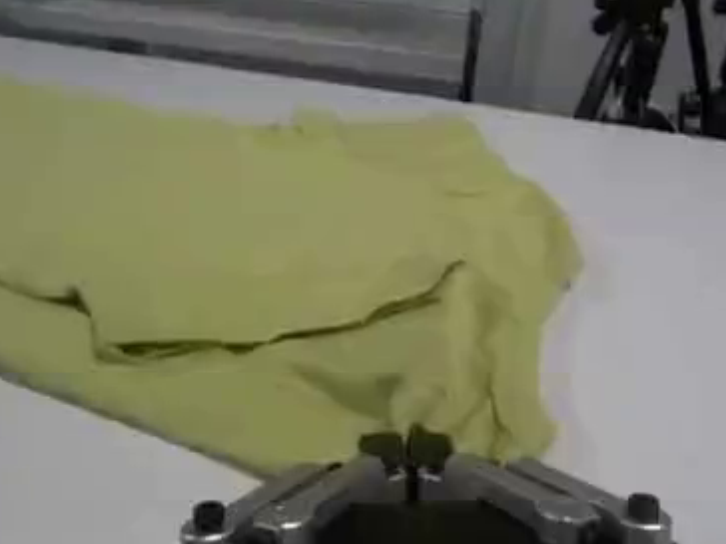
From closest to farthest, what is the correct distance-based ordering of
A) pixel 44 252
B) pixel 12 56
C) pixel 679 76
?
pixel 44 252 → pixel 12 56 → pixel 679 76

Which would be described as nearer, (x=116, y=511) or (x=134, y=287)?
(x=116, y=511)

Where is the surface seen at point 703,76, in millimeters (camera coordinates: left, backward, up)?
(-570, -1097, 326)

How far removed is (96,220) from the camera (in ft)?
1.276

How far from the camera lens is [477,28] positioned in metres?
0.935

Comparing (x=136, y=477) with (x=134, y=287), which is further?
(x=134, y=287)

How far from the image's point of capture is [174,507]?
219 mm

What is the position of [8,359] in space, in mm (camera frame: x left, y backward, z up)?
(148, -280, -37)

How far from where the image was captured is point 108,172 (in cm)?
44.9

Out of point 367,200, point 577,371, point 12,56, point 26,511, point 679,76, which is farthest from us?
point 679,76

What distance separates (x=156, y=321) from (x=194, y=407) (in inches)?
2.41

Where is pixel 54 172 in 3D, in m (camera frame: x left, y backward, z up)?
(0.202, -0.445, 0.065)

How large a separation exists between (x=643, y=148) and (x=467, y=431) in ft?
1.271

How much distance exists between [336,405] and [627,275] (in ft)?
0.628

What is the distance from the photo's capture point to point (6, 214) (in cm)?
39.0

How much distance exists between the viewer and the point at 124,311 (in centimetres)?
30.8

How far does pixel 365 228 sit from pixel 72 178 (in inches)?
7.85

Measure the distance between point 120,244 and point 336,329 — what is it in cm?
14.0

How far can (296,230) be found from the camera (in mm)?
390

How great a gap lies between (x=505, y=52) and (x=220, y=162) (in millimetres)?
998

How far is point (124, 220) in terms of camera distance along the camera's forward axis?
391 mm

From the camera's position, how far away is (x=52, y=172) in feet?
1.458

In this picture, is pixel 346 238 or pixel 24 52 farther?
pixel 24 52
